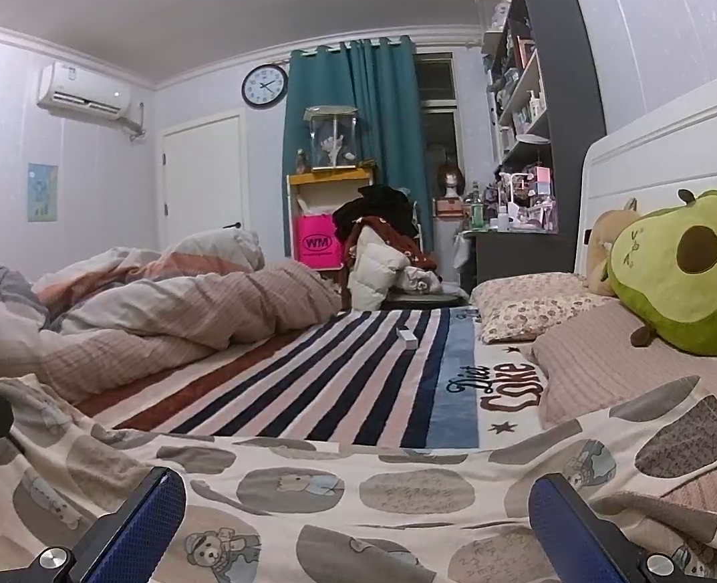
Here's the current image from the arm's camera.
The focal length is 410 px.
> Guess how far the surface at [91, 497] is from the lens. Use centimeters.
~30 cm
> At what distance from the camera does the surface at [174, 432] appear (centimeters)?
~54 cm
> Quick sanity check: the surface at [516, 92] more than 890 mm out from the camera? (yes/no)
Yes
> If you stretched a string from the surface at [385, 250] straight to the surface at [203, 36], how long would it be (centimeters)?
~246 cm
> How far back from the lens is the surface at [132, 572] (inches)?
~3 in
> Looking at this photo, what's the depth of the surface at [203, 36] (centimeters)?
~276 cm
